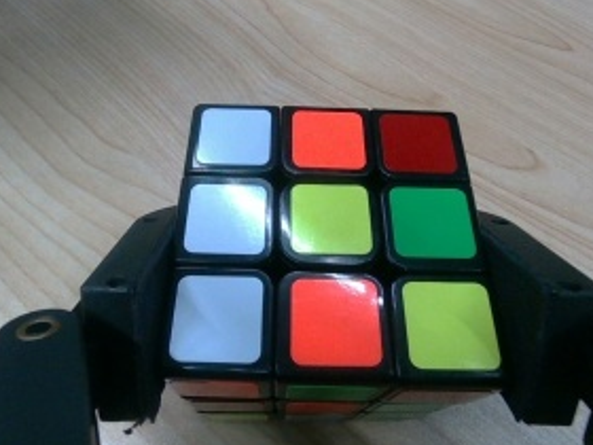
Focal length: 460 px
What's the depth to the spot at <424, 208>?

roughly 2.9 inches

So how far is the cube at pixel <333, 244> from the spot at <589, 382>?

roughly 1.6 inches

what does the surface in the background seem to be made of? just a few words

wood or wood-look laminate

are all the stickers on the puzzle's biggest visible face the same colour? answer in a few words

no, they're mixed colours

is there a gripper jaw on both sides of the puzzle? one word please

yes

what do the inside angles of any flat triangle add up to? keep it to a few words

180 degrees

